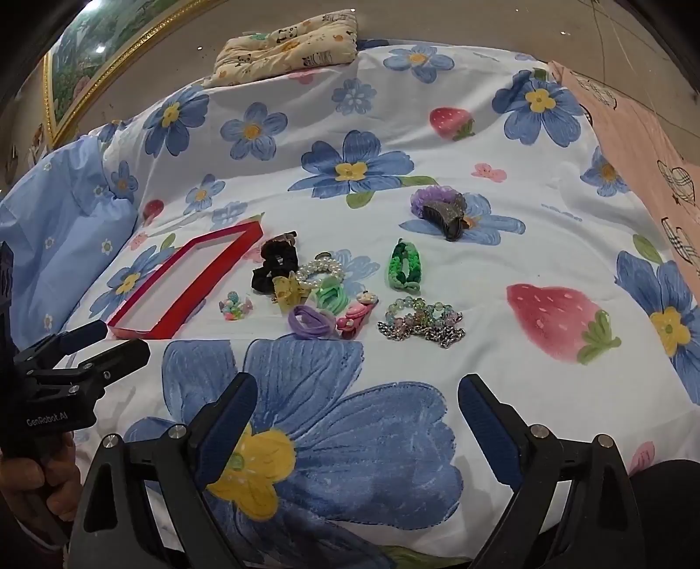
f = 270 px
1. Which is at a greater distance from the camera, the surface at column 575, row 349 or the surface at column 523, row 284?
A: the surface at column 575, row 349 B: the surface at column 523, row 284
B
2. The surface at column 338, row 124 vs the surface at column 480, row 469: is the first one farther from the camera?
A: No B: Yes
B
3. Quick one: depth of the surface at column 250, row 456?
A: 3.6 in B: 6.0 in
B
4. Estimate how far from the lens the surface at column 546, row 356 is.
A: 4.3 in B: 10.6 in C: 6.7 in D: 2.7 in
C
